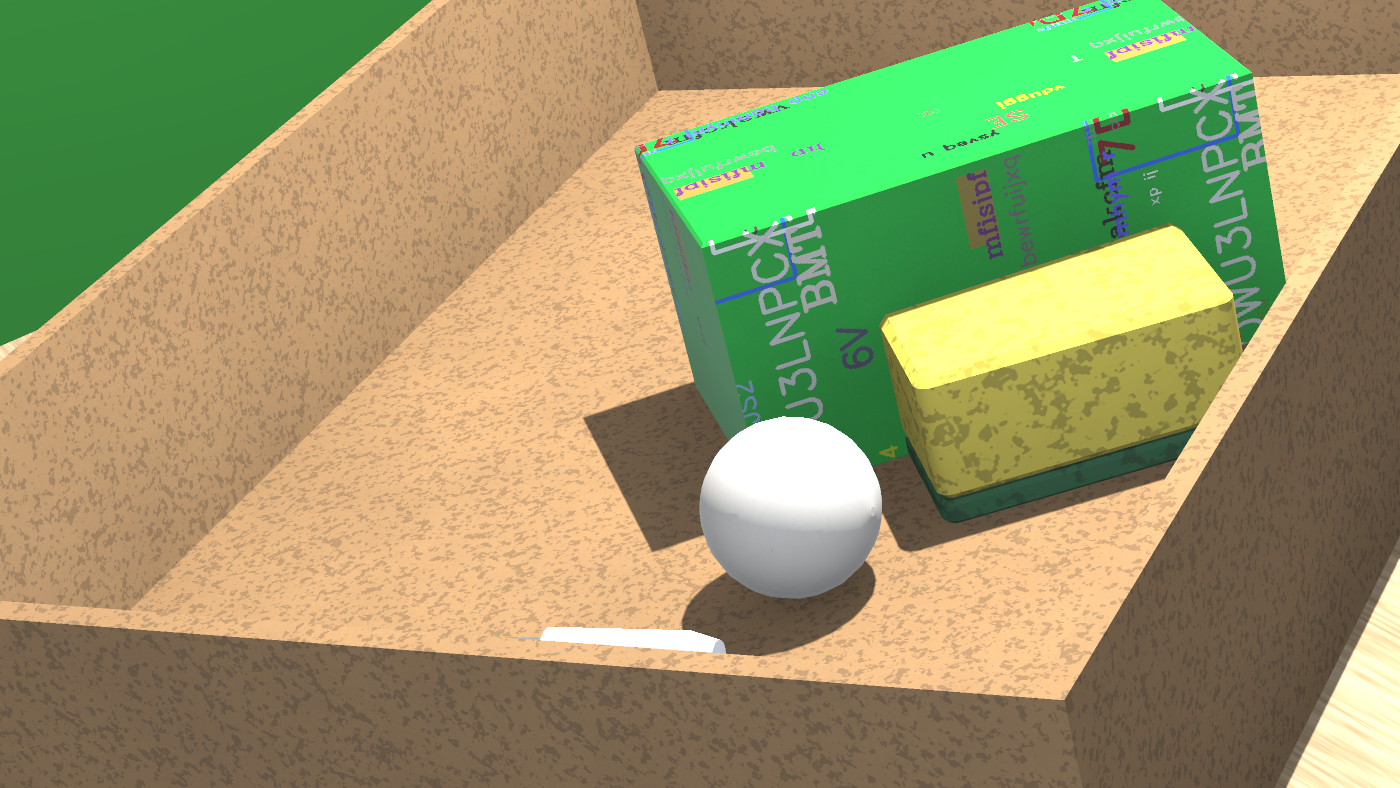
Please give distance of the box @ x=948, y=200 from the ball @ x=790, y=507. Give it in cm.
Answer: 8.9 centimetres
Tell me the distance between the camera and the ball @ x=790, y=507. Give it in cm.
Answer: 68.9 centimetres
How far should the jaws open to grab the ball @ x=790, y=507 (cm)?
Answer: 3.9 centimetres
